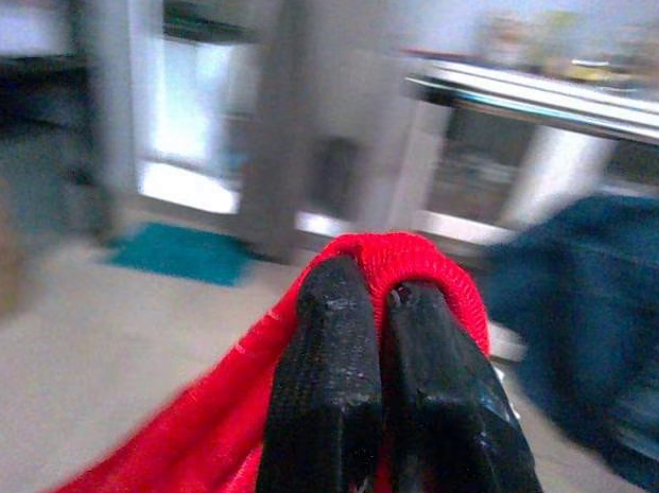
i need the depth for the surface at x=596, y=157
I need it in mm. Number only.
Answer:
983
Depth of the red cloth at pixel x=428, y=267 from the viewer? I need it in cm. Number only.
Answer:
8.0
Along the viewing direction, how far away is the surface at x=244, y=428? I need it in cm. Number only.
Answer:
10.5
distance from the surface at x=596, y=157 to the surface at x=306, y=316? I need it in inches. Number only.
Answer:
44.5
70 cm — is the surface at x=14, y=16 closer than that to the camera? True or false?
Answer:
False
